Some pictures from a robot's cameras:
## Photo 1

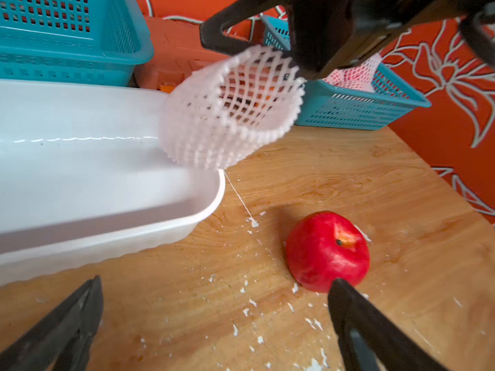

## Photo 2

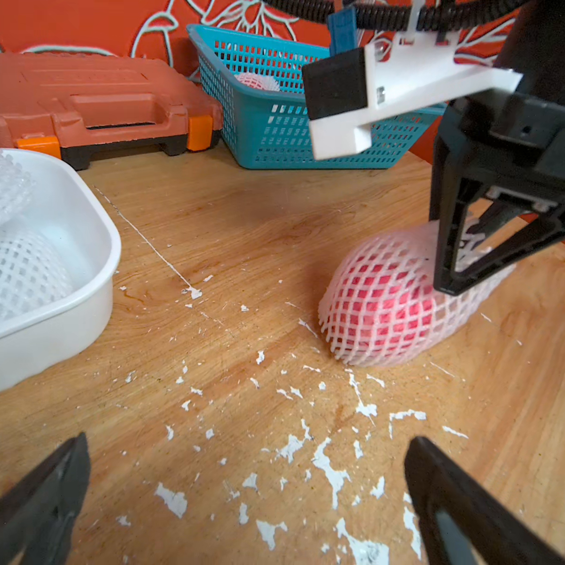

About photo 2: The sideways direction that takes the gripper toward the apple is right.
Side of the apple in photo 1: right.
